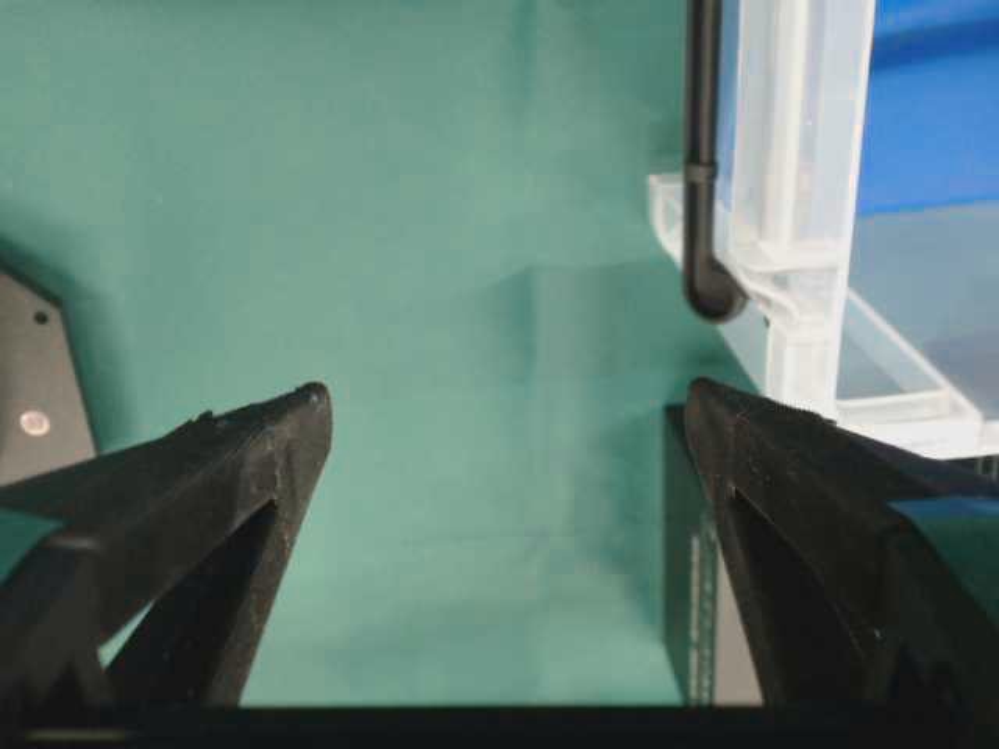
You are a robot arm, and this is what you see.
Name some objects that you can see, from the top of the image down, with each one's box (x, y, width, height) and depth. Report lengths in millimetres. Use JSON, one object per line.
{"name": "clear plastic container", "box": [649, 0, 350, 457], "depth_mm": 312}
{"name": "blue plastic object", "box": [859, 0, 140, 214], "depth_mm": 377}
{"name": "black rod", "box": [682, 0, 64, 323], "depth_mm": 306}

